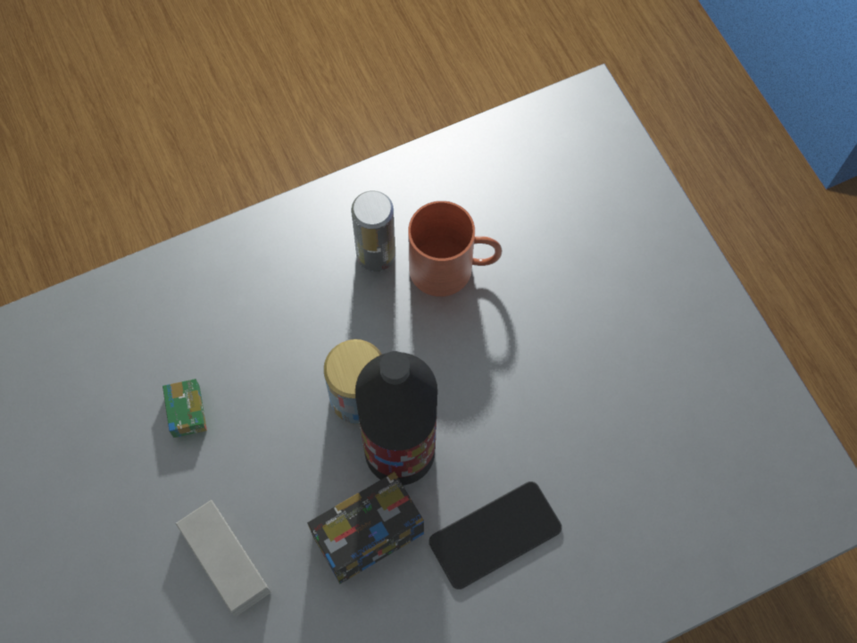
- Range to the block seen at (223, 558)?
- Estimated at 1.4 m.
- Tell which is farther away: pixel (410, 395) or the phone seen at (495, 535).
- The phone seen at (495, 535) is more distant.
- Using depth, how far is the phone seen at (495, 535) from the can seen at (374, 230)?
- Best guess: 0.4 m.
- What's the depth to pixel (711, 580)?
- Roughly 1.4 m from the viewpoint.
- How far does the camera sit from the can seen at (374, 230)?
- Maybe 1.4 m.
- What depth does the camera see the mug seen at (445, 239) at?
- Somewhere near 1.6 m.
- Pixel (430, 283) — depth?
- It's about 1.5 m away.
